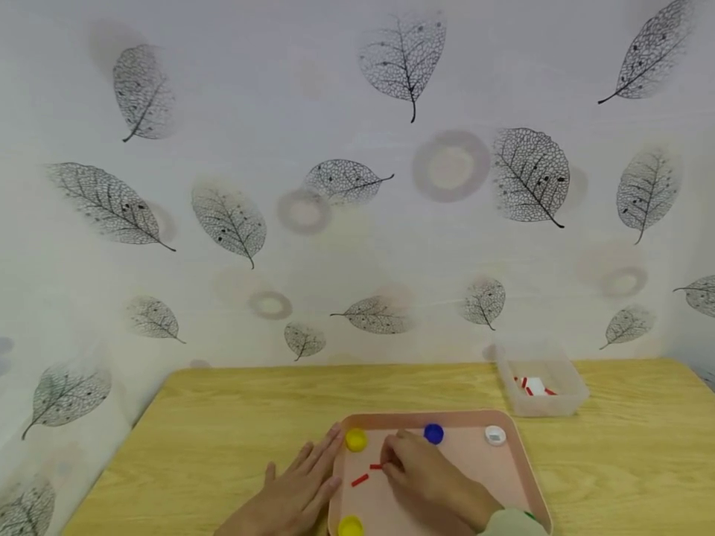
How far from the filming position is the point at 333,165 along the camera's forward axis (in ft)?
1.49

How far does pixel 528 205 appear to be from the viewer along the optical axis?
479 millimetres

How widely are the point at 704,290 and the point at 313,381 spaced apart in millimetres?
705

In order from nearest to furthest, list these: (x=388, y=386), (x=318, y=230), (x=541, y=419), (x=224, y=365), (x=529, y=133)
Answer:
(x=529, y=133)
(x=318, y=230)
(x=541, y=419)
(x=388, y=386)
(x=224, y=365)

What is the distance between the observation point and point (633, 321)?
1.942 ft

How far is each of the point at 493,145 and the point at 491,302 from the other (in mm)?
289

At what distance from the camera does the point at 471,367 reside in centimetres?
66.2

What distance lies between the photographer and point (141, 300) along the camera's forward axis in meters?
0.63

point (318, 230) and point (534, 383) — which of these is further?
point (534, 383)

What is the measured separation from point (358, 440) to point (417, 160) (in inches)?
18.50

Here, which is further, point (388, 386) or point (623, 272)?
point (388, 386)

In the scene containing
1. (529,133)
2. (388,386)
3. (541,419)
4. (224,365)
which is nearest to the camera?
(529,133)

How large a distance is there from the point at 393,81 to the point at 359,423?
53.5 cm

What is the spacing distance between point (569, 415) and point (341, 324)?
1.347 feet

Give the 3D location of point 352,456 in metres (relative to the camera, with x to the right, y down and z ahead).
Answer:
(-0.008, 0.321, 0.541)

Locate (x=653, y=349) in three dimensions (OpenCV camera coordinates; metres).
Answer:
(0.542, 0.166, 0.617)

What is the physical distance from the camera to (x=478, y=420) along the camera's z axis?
552mm

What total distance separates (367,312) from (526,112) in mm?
400

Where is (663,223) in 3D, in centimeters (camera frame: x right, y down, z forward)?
(44.7, -7.3, 49.2)

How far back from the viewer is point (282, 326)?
645 mm

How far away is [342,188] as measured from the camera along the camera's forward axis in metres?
0.47

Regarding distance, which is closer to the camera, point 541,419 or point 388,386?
point 541,419

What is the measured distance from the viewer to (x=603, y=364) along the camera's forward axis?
635mm
